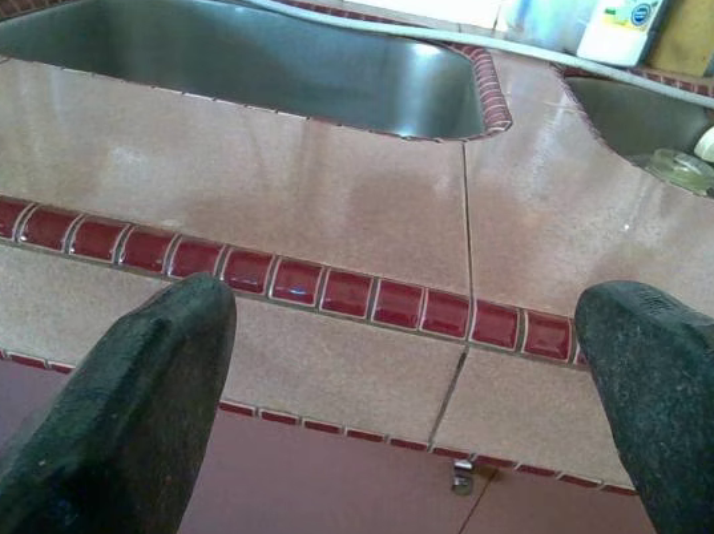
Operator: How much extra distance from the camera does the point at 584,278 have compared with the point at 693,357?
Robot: It's 6.1 inches deeper.
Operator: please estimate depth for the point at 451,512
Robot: Estimated at 14.6 inches.
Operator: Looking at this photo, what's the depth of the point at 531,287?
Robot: 8.4 inches or so.
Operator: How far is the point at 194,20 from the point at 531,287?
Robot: They're about 21.6 inches apart.
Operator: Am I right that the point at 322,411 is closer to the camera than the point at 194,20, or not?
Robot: Yep
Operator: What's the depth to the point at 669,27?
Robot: About 23.4 inches from the camera.
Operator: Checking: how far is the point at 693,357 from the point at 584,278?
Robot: It comes to 6.4 inches.
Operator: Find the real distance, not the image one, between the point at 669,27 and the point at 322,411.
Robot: 24.3 inches
